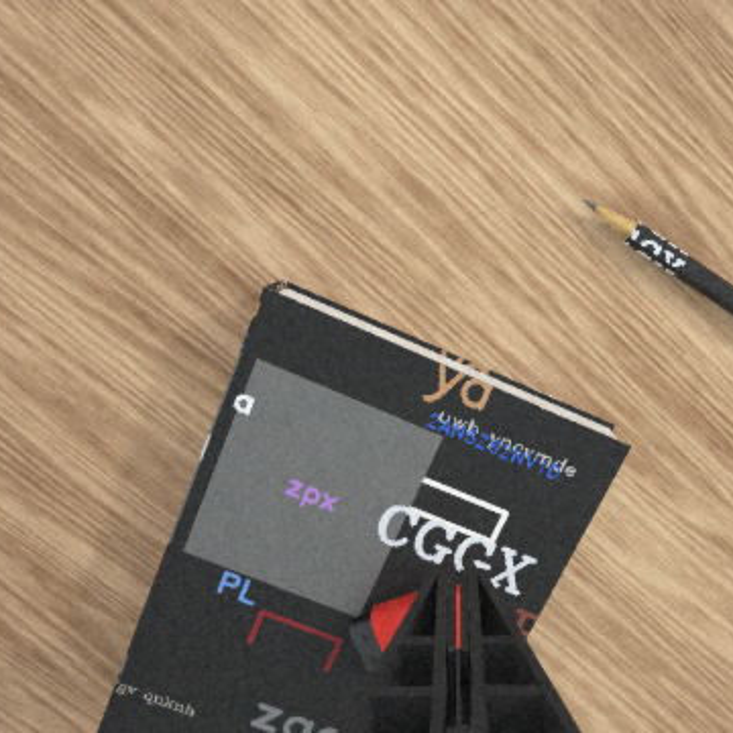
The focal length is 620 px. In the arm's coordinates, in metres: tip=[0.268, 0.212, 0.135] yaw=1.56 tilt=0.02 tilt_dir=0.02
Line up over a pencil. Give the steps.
Pencil: pixel (697, 275)
Going straight down, the gripper lands at: (457, 492)
Gap right in the picture ≈ 0.079 m
Gap up in the picture ≈ 0.071 m
Picture right, in the arm's axes = (cos(yaw), sin(yaw)) = (cos(1.56), sin(1.56)) = (0.011, 1.000)
Picture up, in the arm's axes = (-sin(yaw), cos(yaw)) = (-1.000, 0.011)
Move = gap right * picture right + gap up * picture up = 0.079 * (0.011, 1.000) + 0.071 * (-1.000, 0.011) = (-0.070, 0.080) m
Goal = tip + move = (0.268, 0.212) + (-0.070, 0.080) = (0.198, 0.292) m
Distance to move = sqrt((-0.070)^2 + 0.080^2) = 0.106 m
Already lined up (within 0.02 m)? 0.106 >= 0.02, so no
